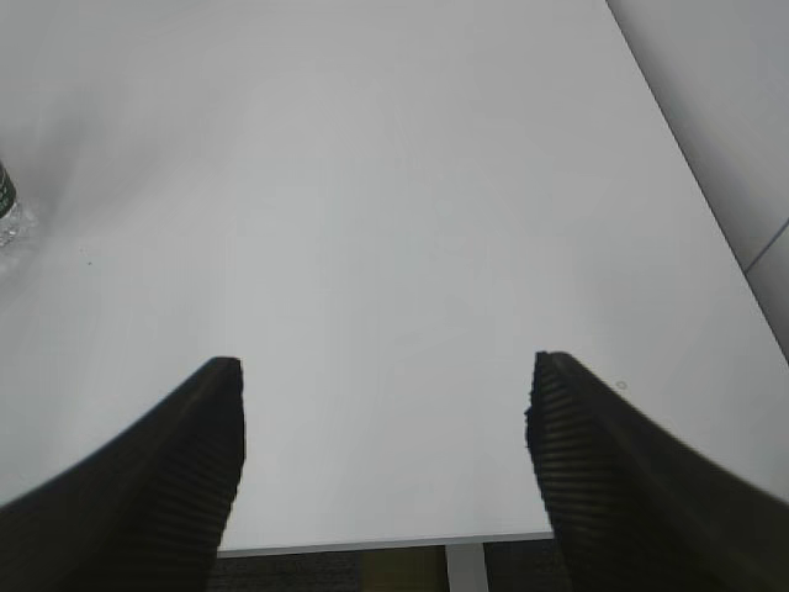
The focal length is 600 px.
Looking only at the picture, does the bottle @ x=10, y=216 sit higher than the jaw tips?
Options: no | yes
yes
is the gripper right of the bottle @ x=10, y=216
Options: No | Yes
Yes
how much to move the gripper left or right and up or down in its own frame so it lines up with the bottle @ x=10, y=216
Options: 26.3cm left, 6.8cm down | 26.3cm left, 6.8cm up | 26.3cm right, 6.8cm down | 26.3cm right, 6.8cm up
26.3cm left, 6.8cm down
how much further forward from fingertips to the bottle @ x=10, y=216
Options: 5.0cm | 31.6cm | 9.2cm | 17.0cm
31.6cm
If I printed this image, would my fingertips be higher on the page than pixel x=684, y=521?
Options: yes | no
yes
